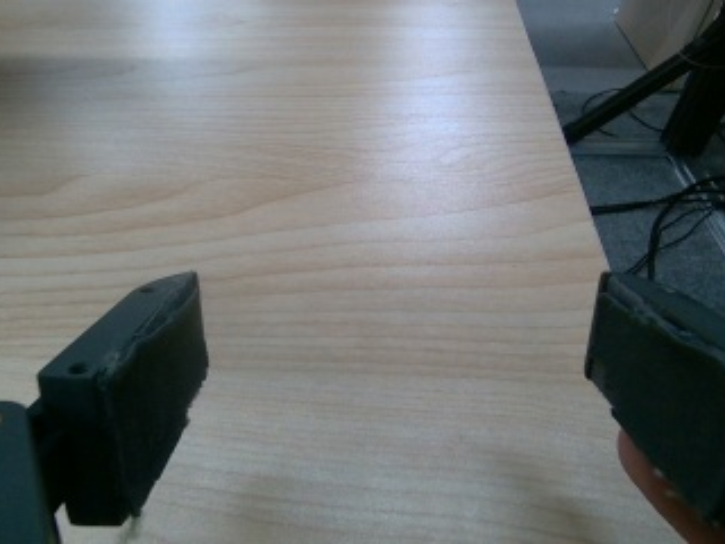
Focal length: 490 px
- the depth at pixel (572, 259) (inches)?
= 6.4
- the depth at pixel (678, 109) (inches)?
= 47.1
- the depth at pixel (497, 130) (inches)?
= 8.5
- the depth at pixel (143, 105) (inches)?
= 9.4
- the depth at pixel (424, 366) (inches)?
= 5.4
- the depth at pixel (64, 434) (inches)?
= 2.5
- Camera distance of pixel (637, 425) (inches)?
= 3.3
